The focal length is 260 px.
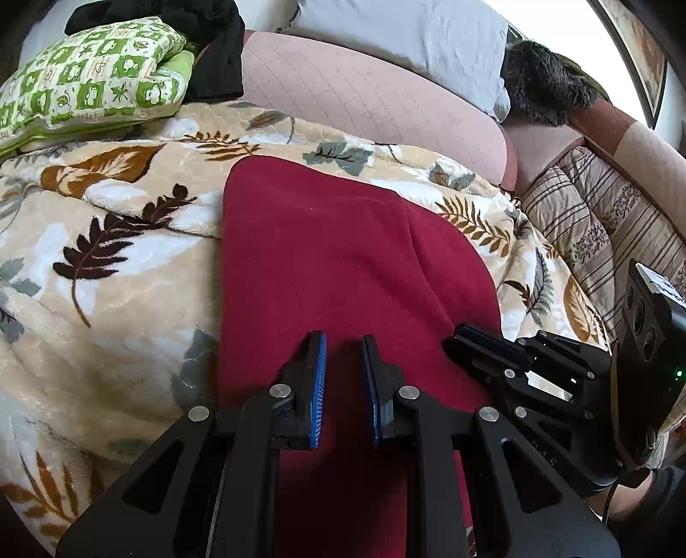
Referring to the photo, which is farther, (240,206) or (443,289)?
(443,289)

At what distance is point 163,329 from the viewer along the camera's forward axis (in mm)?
123

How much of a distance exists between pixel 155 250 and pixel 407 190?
306 mm

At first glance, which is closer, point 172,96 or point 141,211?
point 141,211

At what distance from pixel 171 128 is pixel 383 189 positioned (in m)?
0.338

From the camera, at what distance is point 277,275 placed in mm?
128

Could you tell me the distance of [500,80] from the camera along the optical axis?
0.493 meters

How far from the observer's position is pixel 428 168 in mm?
443

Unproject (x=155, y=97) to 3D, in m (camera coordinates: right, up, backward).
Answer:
(-0.225, 0.224, -0.205)

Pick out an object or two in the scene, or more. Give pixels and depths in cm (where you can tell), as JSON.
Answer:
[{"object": "pink cushion", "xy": [365, 94], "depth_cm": 37.9}, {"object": "striped quilt", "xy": [600, 223]}, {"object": "leaf-patterned blanket", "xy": [107, 266]}, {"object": "green-and-white checked pillow", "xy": [86, 81]}, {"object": "dark red fleece garment", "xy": [335, 257], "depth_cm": 14.7}]

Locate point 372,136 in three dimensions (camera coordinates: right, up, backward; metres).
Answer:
(0.060, 0.253, -0.417)

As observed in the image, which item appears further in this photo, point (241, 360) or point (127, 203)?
point (127, 203)

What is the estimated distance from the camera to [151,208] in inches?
6.51

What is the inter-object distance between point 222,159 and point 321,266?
20.2cm

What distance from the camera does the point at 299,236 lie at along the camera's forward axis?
0.482ft

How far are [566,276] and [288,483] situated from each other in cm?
56.1

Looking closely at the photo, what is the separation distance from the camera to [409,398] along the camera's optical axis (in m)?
0.077

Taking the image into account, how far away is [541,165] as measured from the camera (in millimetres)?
527
